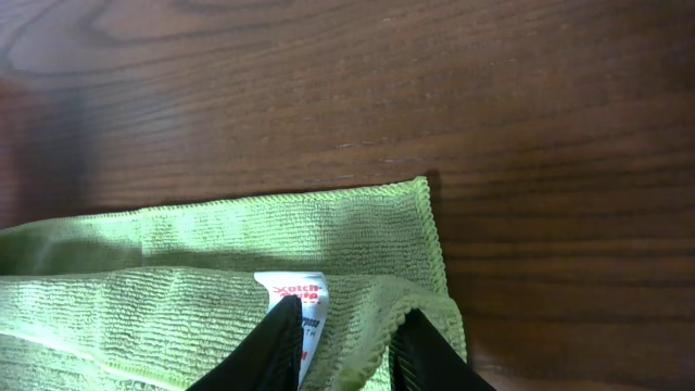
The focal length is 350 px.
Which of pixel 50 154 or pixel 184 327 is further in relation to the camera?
pixel 50 154

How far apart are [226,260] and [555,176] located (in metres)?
0.14

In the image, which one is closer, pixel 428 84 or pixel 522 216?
pixel 522 216

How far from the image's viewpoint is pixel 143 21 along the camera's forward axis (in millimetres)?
226

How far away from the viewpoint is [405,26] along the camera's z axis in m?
0.15

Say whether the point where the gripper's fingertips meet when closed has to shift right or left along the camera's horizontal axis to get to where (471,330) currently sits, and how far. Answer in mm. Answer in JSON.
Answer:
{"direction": "right", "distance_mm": 43}

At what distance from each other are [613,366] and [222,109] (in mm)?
188

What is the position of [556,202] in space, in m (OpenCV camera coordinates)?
(0.070, 0.003, 0.115)

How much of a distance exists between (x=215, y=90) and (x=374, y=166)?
10.2 cm

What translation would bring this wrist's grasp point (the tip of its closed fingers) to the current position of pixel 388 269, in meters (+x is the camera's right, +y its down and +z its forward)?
(0.016, -0.007, 0.035)

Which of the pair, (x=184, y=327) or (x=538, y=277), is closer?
(x=538, y=277)

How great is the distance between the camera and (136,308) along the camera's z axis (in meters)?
0.16

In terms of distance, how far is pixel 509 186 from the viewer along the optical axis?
121 mm

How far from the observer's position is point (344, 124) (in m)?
0.15

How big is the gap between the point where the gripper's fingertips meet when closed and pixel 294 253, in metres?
0.06

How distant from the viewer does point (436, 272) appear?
0.12 m

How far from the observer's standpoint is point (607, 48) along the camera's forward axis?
0.386ft

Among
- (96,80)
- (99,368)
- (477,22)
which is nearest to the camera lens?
(477,22)

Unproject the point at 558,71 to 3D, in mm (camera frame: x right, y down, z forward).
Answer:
(75, -43, 123)

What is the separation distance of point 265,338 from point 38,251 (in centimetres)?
22.3

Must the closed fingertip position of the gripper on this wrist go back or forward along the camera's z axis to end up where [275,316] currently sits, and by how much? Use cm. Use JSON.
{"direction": "back", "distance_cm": 1.7}

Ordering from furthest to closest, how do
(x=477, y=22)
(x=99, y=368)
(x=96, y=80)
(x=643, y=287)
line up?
(x=96, y=80) > (x=99, y=368) > (x=477, y=22) > (x=643, y=287)

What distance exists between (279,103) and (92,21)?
19.1 cm

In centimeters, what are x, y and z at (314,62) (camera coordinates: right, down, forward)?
(-1.4, -6.2, 16.5)

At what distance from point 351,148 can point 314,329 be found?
0.07m

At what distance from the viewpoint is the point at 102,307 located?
0.17 metres

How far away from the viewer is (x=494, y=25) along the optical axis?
135 mm
